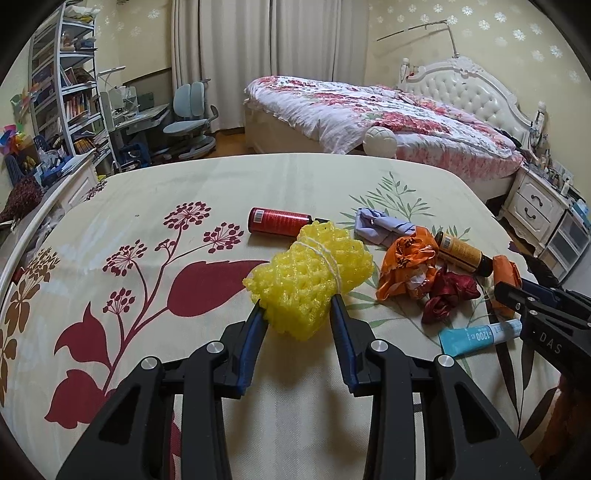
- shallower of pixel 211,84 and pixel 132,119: Pixel 132,119
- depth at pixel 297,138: 82.3 centimetres
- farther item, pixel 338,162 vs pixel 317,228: Pixel 338,162
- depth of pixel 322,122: 61.5 centimetres
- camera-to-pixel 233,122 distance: 240.1 centimetres
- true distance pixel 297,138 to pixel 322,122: 22.7 centimetres
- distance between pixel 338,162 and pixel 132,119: 203.4 centimetres
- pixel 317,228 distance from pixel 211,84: 276.9 centimetres
